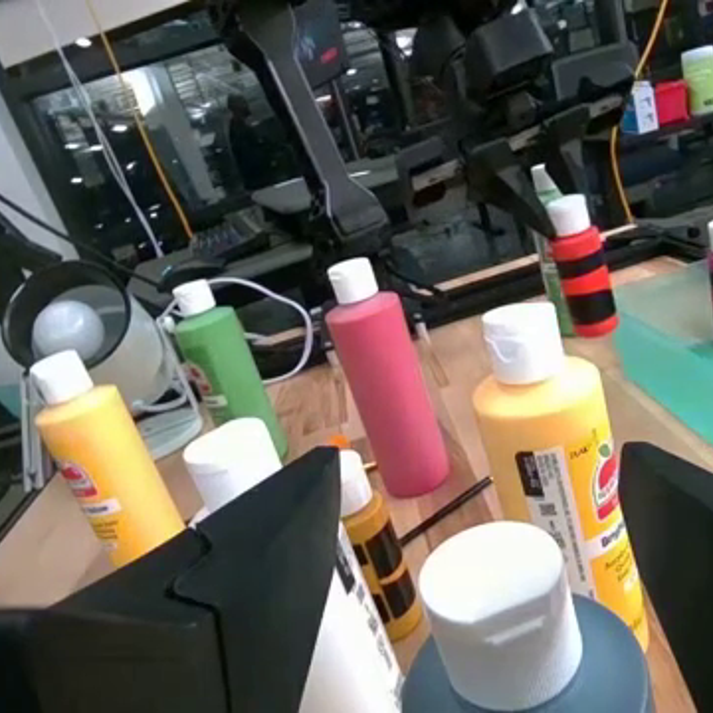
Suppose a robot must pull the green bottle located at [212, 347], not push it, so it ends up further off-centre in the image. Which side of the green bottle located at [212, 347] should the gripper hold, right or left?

left

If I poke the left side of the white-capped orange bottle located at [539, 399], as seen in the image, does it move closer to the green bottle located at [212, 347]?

no

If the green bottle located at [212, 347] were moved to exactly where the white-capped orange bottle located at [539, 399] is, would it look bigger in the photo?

yes

